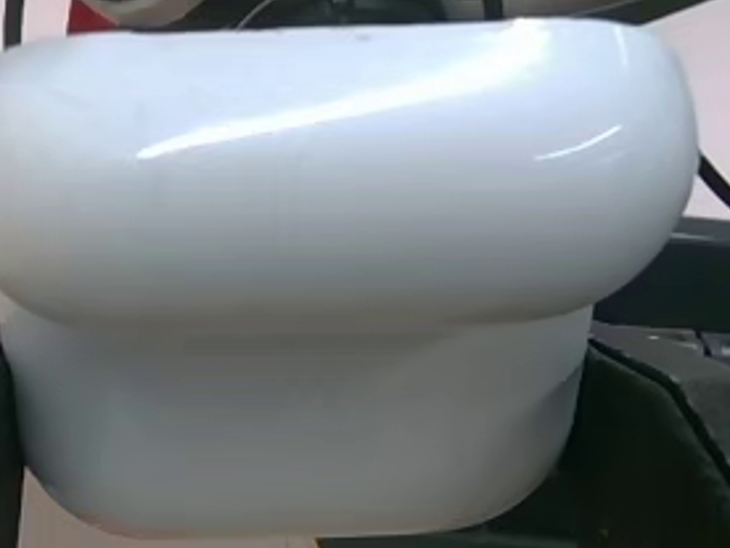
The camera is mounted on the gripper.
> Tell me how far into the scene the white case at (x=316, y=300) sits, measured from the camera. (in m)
~0.073 m.
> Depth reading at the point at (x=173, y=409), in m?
~0.084 m.
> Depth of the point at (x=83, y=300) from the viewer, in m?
~0.071 m.
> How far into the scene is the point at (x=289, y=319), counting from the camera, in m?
~0.074 m.
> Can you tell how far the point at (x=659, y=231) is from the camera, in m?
~0.077 m.
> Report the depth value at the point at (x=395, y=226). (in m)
~0.070 m.
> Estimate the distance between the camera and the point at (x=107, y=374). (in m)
~0.082 m.
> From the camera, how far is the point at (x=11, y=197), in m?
~0.068 m.
